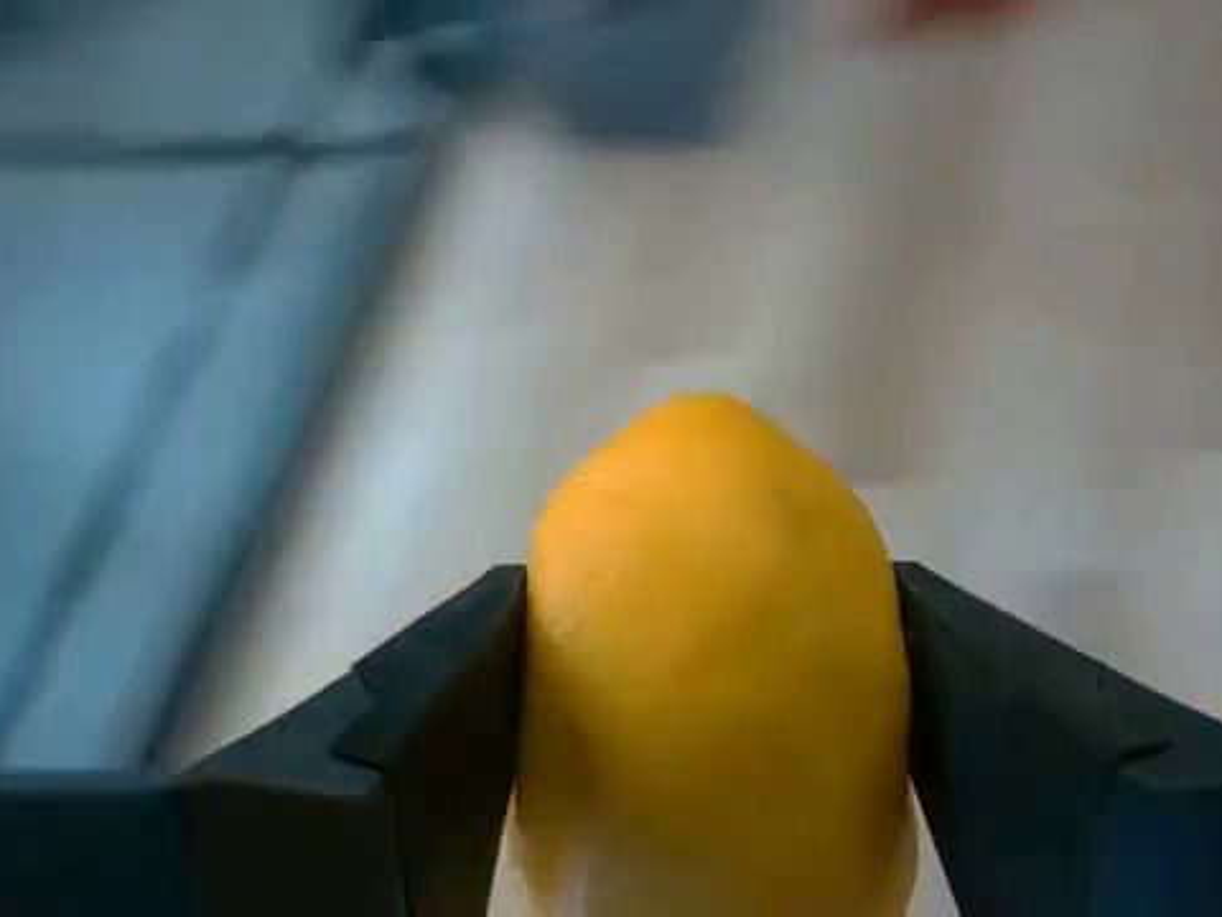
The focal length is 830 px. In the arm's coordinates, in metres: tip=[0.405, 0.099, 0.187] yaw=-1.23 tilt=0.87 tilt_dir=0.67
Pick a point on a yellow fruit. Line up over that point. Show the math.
Yellow fruit: at (711, 785)
Where the gripper would land: (709, 608)
Error right in the image ≈ 0.004 m
Error up in the image ≈ -0.024 m
Image right, in the arm's axes = (cos(yaw), sin(yaw)) = (cos(-1.23), sin(-1.23)) = (0.334, -0.942)
Image up, in the arm's axes = (-sin(yaw), cos(yaw)) = (0.942, 0.334)
Move = error right × image right + error up × image up = 0.004 × (0.334, -0.942) + (-0.024) × (0.942, 0.334) = (-0.021, -0.012) m
Goal = tip + move = (0.405, 0.099) + (-0.021, -0.012) = (0.384, 0.087) m
Distance to move = √((-0.021)² + (-0.012)²) = 0.024 m
Lined up to begin with (within 0.02 m)? 0.024 ≥ 0.02, so no
